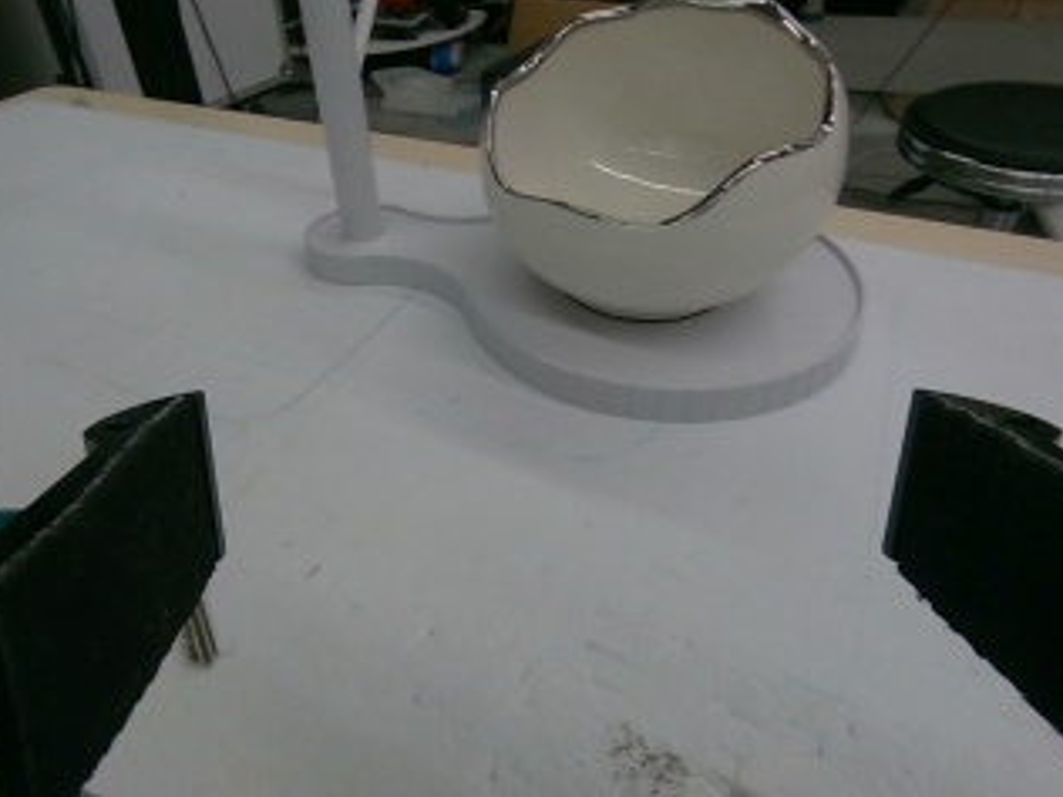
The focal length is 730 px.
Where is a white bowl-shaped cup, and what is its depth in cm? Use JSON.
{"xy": [664, 163], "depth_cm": 32.4}
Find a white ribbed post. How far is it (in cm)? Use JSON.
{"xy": [351, 149], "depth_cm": 33.2}
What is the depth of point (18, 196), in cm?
45.3
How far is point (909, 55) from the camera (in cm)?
194.0
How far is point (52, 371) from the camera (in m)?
0.31
